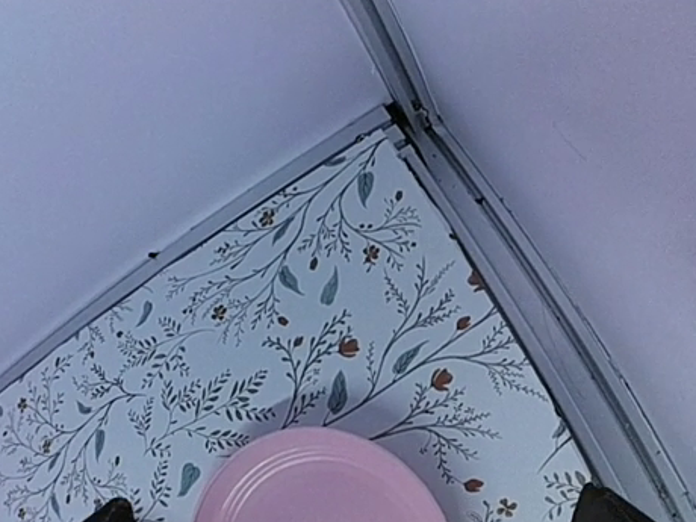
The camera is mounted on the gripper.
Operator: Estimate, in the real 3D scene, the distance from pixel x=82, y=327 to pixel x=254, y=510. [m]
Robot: 0.293 m.
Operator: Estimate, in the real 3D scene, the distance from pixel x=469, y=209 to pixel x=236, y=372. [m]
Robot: 0.228 m.
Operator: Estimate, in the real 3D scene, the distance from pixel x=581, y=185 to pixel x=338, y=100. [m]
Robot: 0.280 m.
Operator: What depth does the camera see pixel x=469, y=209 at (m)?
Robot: 0.404 m.
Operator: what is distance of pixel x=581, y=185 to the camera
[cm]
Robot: 21.6 cm.
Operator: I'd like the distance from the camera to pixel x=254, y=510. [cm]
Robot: 33.7 cm.
